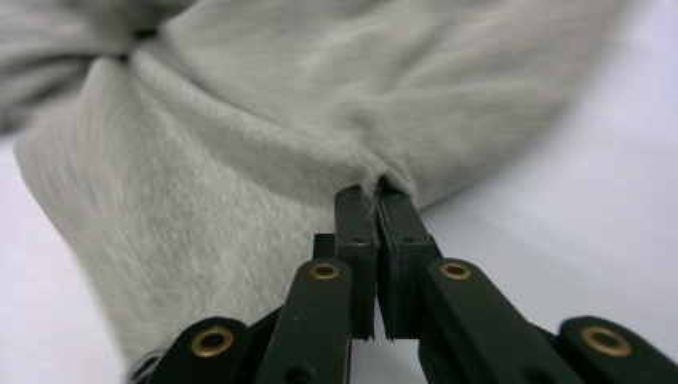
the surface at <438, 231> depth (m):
0.125
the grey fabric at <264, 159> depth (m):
0.129
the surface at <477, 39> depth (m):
0.168
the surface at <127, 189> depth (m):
0.129
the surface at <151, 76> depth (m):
0.168
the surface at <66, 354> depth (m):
0.117
